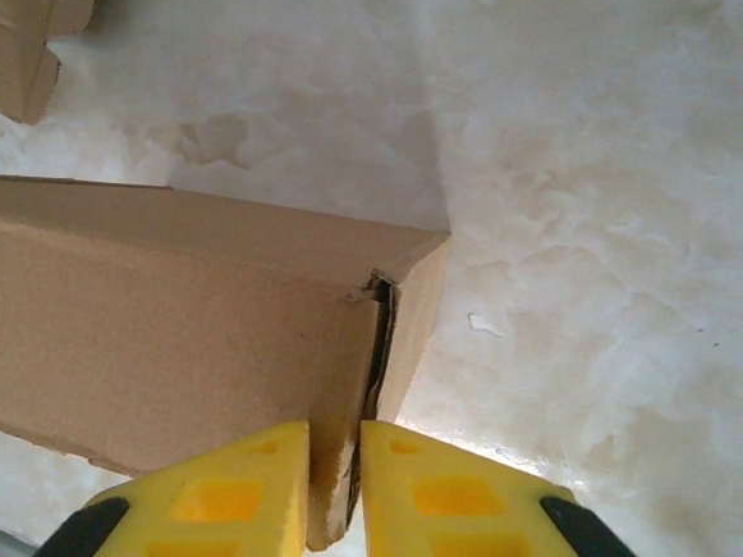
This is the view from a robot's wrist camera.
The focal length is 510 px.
How far must you still advance to be level with the brown cardboard box seen at <127, 327>? Give it in mm. Digits only.
=> 17
left/right + up/down from the tool axis to the brown cardboard box seen at <127, 327>
Give it in mm. Digits only. Use signs: + is right and up.
=> -42, +15
